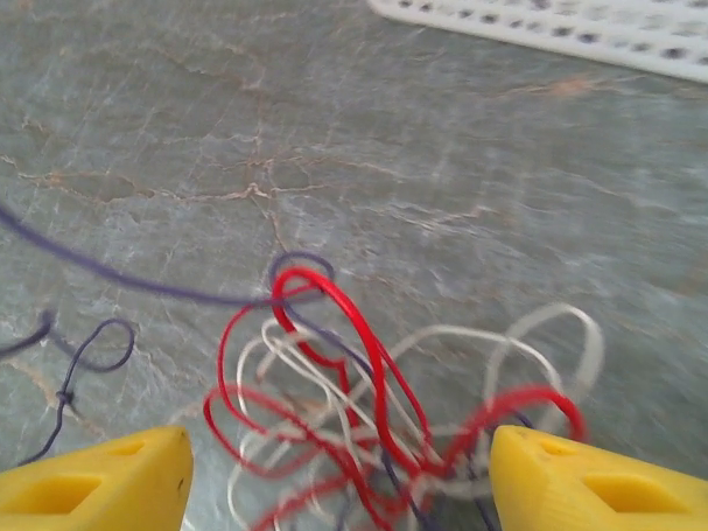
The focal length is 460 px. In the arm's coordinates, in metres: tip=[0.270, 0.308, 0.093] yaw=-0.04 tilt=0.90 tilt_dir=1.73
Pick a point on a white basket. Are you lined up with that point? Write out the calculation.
White basket: pixel (652, 35)
Spot straight below the gripper: (392, 462)
Offset right in the image ≈ 0.121 m
Offset up in the image ≈ 0.167 m
Image right, in the arm's axes = (cos(yaw), sin(yaw)) = (cos(-0.04), sin(-0.04)) = (0.999, -0.040)
Image up, in the arm's axes = (-sin(yaw), cos(yaw)) = (0.040, 0.999)
Move = offset right * image right + offset up * image up = 0.121 * (0.999, -0.040) + 0.167 * (0.040, 0.999) = (0.128, 0.162) m
Goal = tip + move = (0.270, 0.308) + (0.128, 0.162) = (0.398, 0.470) m
Length of the move = sqrt(0.128^2 + 0.162^2) = 0.206 m
Lined up (within 0.02 m)? 0.206 >= 0.02, so no
